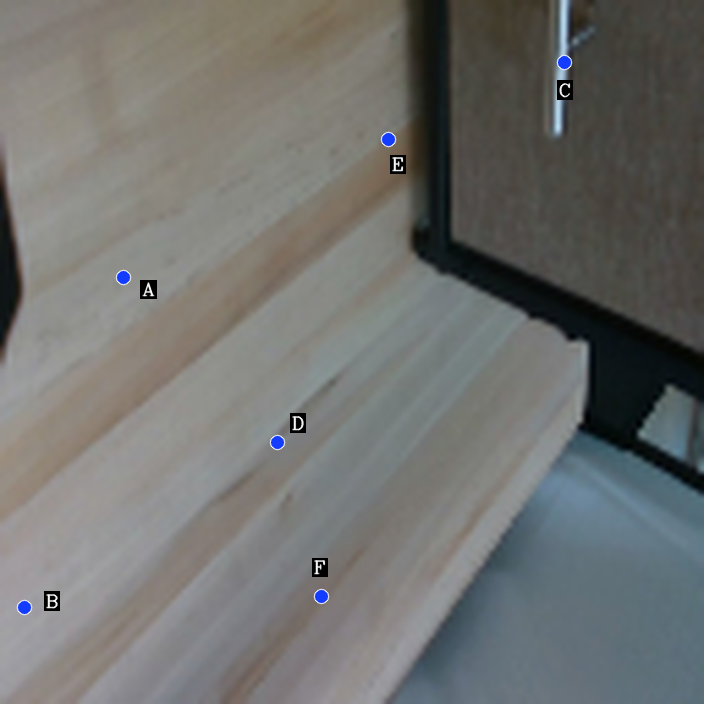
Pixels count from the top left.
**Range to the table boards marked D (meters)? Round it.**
0.48 metres

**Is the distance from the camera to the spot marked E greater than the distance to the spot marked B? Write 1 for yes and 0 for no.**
1

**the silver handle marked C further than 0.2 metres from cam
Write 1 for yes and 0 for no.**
1

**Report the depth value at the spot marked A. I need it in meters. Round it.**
0.37 metres

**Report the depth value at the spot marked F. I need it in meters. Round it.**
0.55 metres

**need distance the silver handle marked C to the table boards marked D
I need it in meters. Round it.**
0.26 metres

